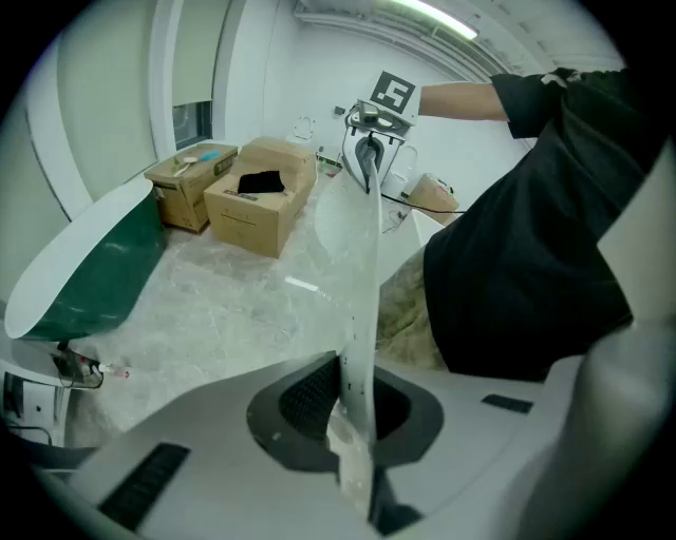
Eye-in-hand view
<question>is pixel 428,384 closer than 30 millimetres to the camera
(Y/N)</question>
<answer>N</answer>
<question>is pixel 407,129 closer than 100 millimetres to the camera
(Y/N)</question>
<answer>N</answer>
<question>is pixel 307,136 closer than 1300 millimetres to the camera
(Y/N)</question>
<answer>N</answer>
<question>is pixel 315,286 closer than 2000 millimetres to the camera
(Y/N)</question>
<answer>Y</answer>
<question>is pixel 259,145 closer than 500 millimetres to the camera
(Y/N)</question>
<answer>N</answer>
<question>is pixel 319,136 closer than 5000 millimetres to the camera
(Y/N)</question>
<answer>Y</answer>
